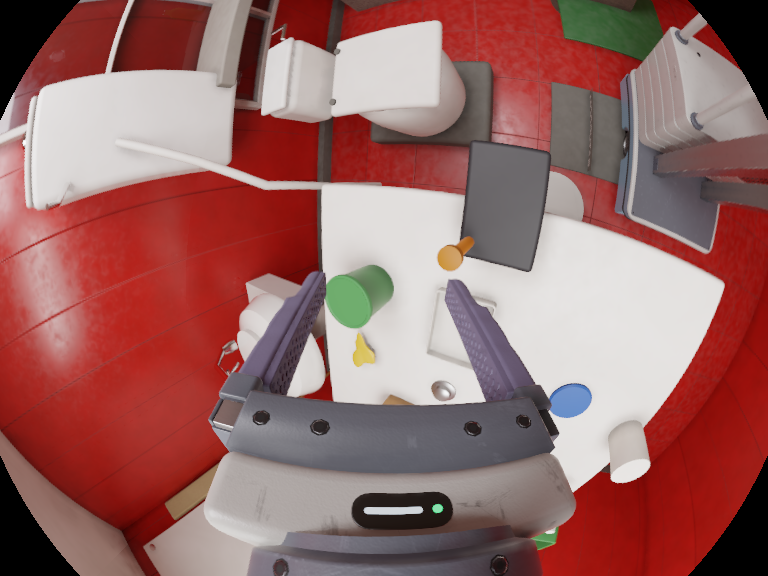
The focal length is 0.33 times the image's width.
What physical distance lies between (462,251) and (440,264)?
0.123 feet

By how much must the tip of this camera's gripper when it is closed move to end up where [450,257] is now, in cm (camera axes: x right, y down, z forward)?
(6.7, -3.1, 8.7)

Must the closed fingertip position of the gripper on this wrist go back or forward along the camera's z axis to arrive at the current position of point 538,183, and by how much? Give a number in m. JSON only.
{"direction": "forward", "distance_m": 0.107}

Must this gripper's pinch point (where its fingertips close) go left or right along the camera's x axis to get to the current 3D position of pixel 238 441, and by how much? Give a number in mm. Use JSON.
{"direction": "left", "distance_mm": 35}

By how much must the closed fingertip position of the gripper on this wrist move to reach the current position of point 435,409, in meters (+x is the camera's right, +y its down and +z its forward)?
(0.011, 0.032, -0.110)

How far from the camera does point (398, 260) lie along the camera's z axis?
1.723ft

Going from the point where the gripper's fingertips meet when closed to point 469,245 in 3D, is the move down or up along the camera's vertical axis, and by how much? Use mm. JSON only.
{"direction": "up", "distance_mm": 54}

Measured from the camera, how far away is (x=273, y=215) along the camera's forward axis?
1328 millimetres

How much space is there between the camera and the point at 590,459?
16.11 inches

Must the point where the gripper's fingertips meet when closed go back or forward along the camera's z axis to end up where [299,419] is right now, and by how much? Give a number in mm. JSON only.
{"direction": "back", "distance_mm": 115}

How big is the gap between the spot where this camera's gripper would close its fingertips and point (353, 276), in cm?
31.9

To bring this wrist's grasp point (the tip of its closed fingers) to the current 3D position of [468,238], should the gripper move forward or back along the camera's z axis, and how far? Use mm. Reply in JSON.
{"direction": "forward", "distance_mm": 159}

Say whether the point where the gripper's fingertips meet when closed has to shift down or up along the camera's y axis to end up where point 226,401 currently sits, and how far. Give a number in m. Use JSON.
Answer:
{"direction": "down", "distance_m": 0.036}

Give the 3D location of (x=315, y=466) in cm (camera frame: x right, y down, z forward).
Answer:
(-1.4, 3.7, 4.2)

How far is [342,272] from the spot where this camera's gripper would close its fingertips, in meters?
0.463

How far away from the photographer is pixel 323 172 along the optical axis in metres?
1.501

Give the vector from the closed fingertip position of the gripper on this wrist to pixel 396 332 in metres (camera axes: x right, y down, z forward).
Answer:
(0.028, 0.107, 0.427)

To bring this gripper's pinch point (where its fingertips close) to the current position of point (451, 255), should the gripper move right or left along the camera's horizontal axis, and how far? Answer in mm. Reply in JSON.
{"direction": "right", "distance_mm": 68}

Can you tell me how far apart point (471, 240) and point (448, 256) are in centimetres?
9.3
